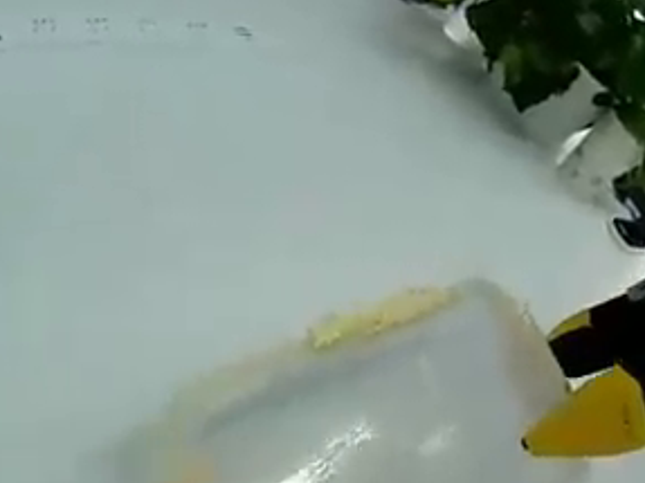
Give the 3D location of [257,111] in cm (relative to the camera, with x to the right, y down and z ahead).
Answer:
(-4.4, -9.2, 32.4)

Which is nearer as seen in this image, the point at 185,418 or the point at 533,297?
the point at 185,418

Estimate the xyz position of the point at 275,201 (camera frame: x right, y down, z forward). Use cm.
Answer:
(-2.7, -2.4, 27.7)

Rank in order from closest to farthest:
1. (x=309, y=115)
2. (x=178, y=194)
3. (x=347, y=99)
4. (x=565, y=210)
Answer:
(x=178, y=194)
(x=309, y=115)
(x=347, y=99)
(x=565, y=210)

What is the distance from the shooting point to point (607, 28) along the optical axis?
419 mm

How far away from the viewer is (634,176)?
1.687ft

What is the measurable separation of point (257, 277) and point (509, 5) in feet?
1.602

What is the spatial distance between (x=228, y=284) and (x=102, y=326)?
0.215 feet

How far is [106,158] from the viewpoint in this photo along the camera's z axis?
0.794 feet

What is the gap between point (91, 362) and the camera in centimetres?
17.5

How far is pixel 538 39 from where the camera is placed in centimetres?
48.4

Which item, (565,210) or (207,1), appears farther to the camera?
(565,210)

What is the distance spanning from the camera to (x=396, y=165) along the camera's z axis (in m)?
0.361

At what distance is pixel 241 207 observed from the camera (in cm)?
26.2

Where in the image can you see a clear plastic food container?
(360, 454)

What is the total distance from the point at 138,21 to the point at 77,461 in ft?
1.082

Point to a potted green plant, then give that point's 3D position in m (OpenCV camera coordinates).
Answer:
[574, 16], at (0.266, -0.260, 0.427)

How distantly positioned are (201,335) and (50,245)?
0.084 meters

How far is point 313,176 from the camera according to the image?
307 mm
